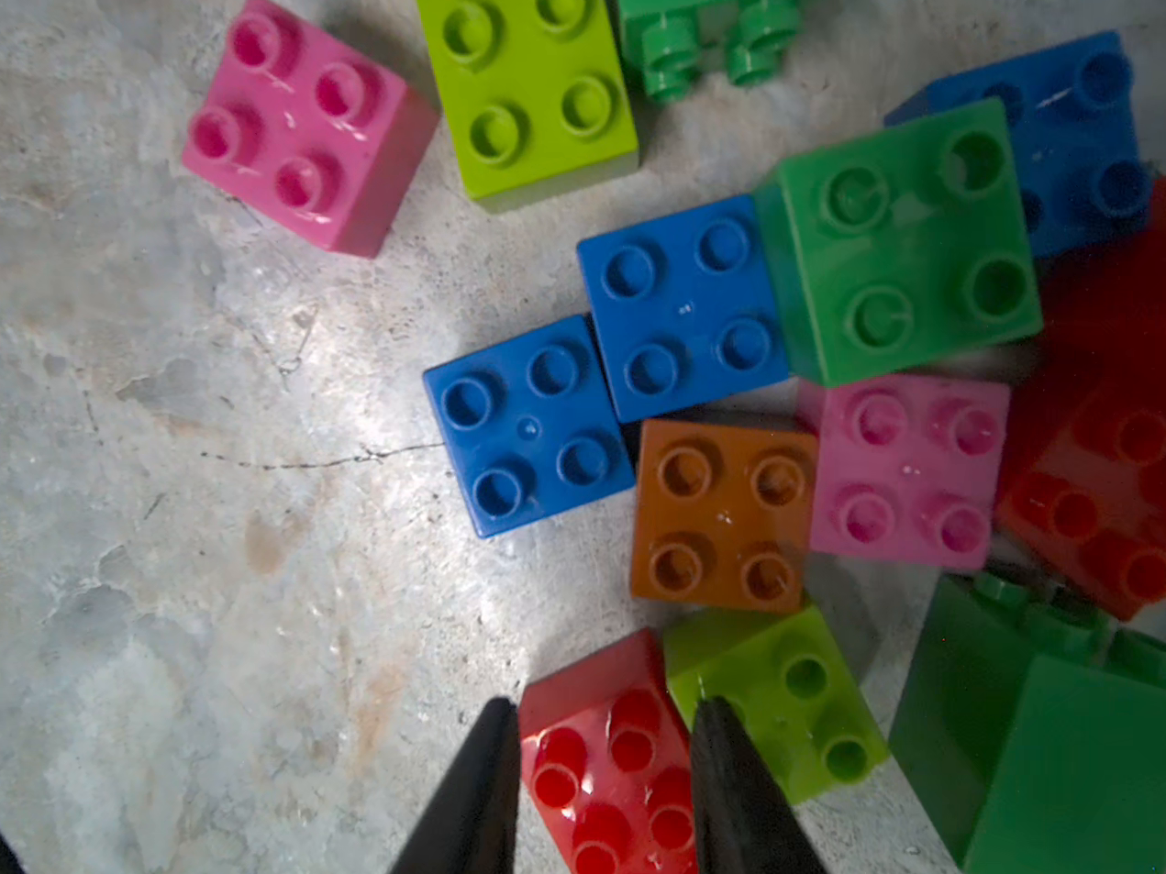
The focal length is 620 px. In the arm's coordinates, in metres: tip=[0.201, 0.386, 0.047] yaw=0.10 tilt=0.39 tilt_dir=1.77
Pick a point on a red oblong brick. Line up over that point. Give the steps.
Red oblong brick: pixel (609, 787)
Going straight down, the gripper lands at: (603, 615)
Gap right in the image ≈ 0.001 m
Gap up in the image ≈ -0.025 m
Image right, in the arm's axes = (cos(yaw), sin(yaw)) = (cos(0.10), sin(0.10)) = (0.995, 0.100)
Image up, in the arm's axes = (-sin(yaw), cos(yaw)) = (-0.100, 0.995)
Move = gap right · image right + gap up · image up = 0.001 · (0.995, 0.100) + (-0.025) · (-0.100, 0.995) = (0.003, -0.025) m
Goal = tip + move = (0.201, 0.386) + (0.003, -0.025) = (0.204, 0.361) m
Length of the move = √(0.003² + (-0.025)²) = 0.025 m
Already lined up (within 0.02 m)? 0.025 ≥ 0.02, so no
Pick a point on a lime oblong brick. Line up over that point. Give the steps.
Lime oblong brick: pixel (513, 16)
Going straight down, the gripper lands at: (603, 615)
Gap right in the image ≈ -0.015 m
Gap up in the image ≈ 0.106 m
Image right, in the arm's axes = (cos(yaw), sin(yaw)) = (cos(0.10), sin(0.10)) = (0.995, 0.100)
Image up, in the arm's axes = (-sin(yaw), cos(yaw)) = (-0.100, 0.995)
Move = gap right · image right + gap up · image up = -0.015 · (0.995, 0.100) + 0.106 · (-0.100, 0.995) = (-0.026, 0.104) m
Goal = tip + move = (0.201, 0.386) + (-0.026, 0.104) = (0.175, 0.490) m
Length of the move = √((-0.026)² + 0.104²) = 0.107 m
Already lined up (within 0.02 m)? 0.107 ≥ 0.02, so no
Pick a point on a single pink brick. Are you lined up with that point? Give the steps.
Single pink brick: pixel (306, 122)
Going straight down, the gripper lands at: (603, 615)
Gap right in the image ≈ -0.051 m
Gap up in the image ≈ 0.091 m
Image right, in the arm's axes = (cos(yaw), sin(yaw)) = (cos(0.10), sin(0.10)) = (0.995, 0.100)
Image up, in the arm's axes = (-sin(yaw), cos(yaw)) = (-0.100, 0.995)
Move = gap right · image right + gap up · image up = -0.051 · (0.995, 0.100) + 0.091 · (-0.100, 0.995) = (-0.060, 0.085) m
Goal = tip + move = (0.201, 0.386) + (-0.060, 0.085) = (0.141, 0.471) m
Length of the move = √((-0.060)² + 0.085²) = 0.104 m
Lined up (within 0.02 m)? 0.104 ≥ 0.02, so no
